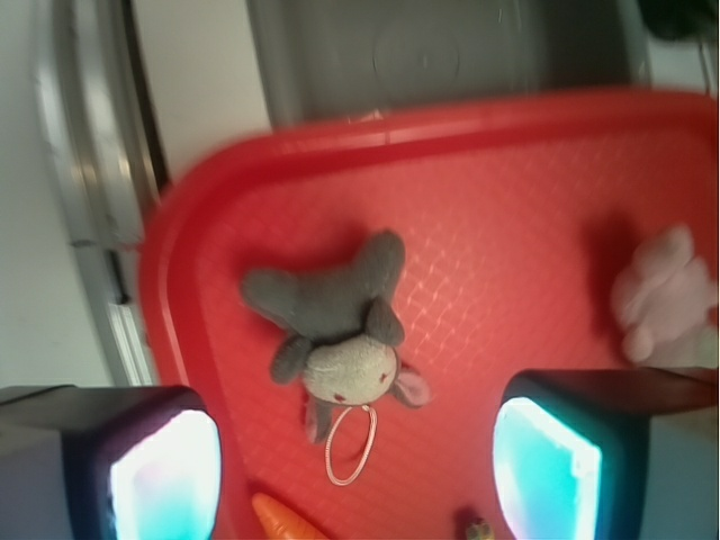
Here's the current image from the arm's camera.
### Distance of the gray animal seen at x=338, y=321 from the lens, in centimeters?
I'd estimate 13.8 cm.

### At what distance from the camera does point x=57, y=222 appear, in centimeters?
Around 14.9 cm.

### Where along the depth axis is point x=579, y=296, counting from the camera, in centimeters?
The camera is 18.4 cm from point x=579, y=296.

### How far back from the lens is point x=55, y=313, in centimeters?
Somewhere near 15.5 cm.

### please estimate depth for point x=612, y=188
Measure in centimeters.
About 17.9 cm.

